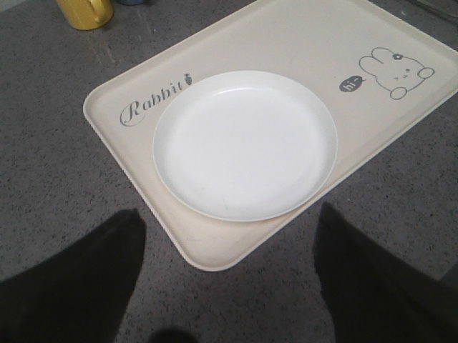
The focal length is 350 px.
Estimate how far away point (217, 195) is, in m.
0.337
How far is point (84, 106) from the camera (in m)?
0.398
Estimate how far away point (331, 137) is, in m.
0.348
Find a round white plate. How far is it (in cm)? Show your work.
Position in the image: (245, 141)
Endpoints: (153, 146), (336, 146)
Size in pixels = 336 − 153 = 183 px
Physical size ≈ 18.1 cm
Distance = focal length × physical size / size in pixels = 350 × 18.1 / 183 = 34.6 cm
